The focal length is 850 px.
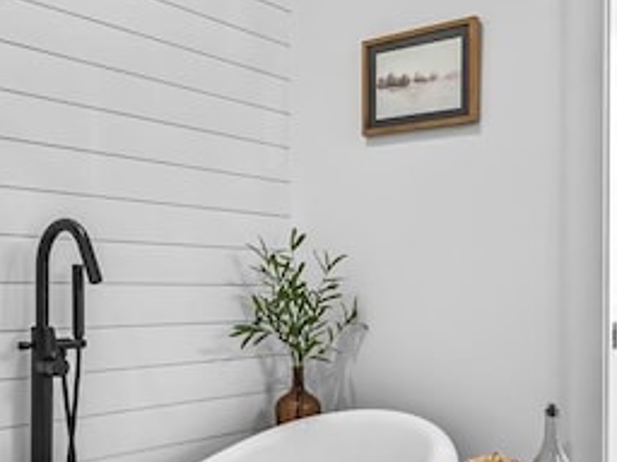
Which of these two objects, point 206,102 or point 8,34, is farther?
point 206,102

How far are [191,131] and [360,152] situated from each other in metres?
0.58

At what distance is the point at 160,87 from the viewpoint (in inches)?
100

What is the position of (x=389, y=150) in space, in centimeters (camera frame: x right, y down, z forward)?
(26, -26, 279)

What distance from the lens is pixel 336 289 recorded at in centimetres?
288

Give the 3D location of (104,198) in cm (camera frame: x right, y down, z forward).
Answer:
(-57, -9, 235)

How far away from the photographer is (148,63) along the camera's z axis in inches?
99.0

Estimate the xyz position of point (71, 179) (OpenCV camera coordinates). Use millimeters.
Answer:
(-636, -136, 2263)

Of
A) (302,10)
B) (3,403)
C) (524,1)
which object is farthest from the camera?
(302,10)

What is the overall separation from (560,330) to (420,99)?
832 millimetres

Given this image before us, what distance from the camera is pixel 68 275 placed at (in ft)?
7.35

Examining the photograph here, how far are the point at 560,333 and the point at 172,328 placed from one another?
1.12 metres

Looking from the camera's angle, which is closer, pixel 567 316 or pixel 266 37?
pixel 567 316

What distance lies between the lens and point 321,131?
2967 millimetres

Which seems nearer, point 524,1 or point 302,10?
point 524,1

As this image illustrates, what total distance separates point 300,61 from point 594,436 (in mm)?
1597

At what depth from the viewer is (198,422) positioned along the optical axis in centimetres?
261

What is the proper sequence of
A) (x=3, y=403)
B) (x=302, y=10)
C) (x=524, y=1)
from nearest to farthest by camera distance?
(x=3, y=403), (x=524, y=1), (x=302, y=10)

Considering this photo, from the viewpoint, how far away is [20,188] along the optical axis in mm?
2137

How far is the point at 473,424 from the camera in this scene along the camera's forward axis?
2.55 meters

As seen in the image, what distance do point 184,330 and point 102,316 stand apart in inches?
12.5

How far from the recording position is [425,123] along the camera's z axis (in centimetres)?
268

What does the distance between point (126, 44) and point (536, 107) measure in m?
1.18
